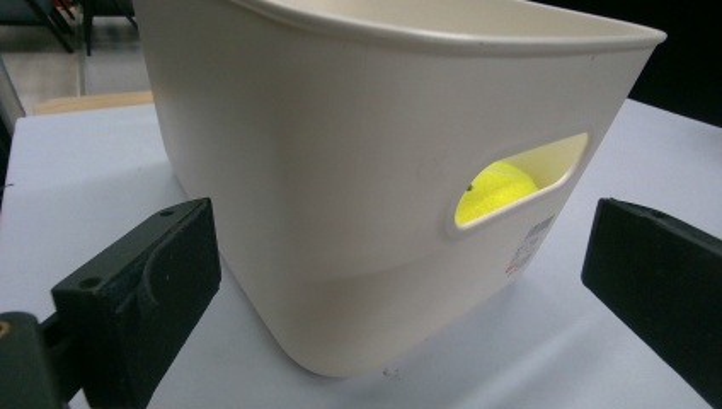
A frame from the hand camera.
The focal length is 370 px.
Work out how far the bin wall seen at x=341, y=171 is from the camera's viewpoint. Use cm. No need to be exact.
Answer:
The depth is 9 centimetres.
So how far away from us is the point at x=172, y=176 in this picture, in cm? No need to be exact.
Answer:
The depth is 29 centimetres.
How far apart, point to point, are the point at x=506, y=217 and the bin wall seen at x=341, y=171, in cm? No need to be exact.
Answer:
About 8 centimetres, straight-line.
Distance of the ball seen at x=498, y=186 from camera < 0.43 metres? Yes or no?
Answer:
yes
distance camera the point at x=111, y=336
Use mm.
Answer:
Approximately 56 millimetres.
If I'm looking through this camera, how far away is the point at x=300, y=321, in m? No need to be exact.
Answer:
About 0.14 metres from the camera.
